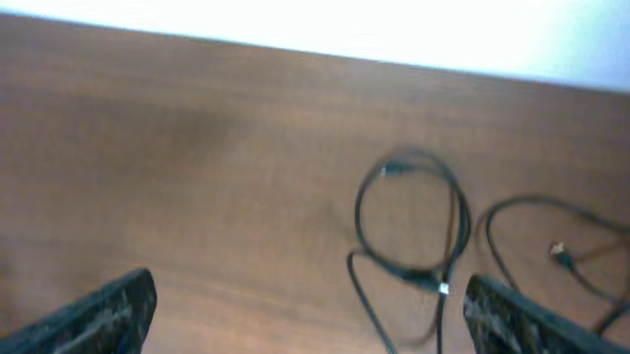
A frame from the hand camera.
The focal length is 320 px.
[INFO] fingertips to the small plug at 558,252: 43.4 centimetres
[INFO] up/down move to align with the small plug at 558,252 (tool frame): down 18.0 centimetres
